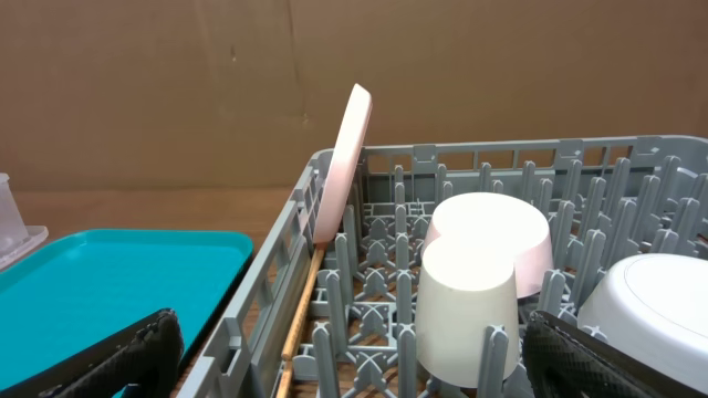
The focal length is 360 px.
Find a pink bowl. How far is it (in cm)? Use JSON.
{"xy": [490, 219], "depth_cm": 31.9}
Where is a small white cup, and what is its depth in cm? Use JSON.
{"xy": [468, 285], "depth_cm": 21.6}
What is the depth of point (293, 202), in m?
0.361
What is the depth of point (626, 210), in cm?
36.3
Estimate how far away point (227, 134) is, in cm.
63.5
